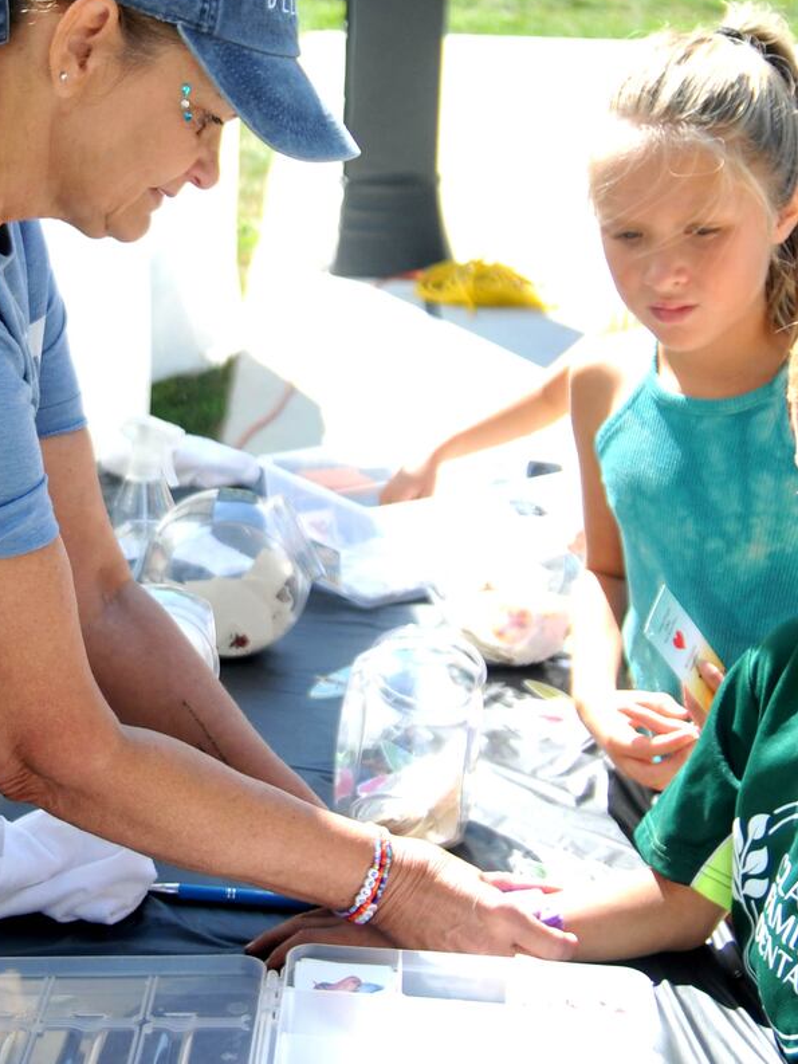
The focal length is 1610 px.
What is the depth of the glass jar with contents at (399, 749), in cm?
177.9
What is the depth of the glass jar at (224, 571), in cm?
219.7
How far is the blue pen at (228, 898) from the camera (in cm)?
161.1
